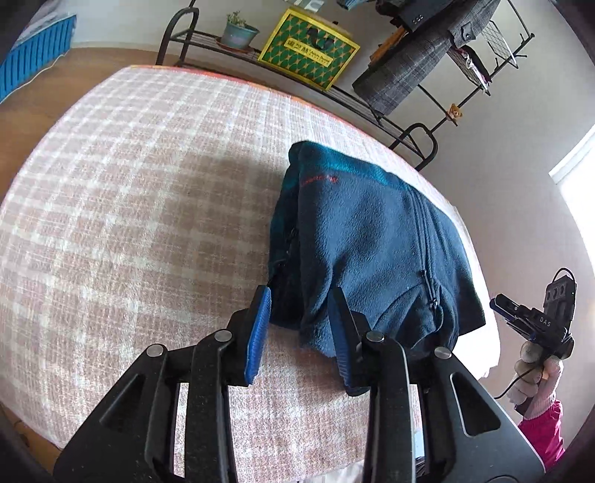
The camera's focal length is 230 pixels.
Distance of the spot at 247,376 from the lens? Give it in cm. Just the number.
6.6
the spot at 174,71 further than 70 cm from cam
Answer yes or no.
No.
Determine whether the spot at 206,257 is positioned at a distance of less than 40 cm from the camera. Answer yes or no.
Yes.
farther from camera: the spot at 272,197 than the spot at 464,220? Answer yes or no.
No.
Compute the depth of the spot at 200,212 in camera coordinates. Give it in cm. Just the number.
22.7
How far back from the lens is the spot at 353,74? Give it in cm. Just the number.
105.5
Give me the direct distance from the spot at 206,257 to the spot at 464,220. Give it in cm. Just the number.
150.8
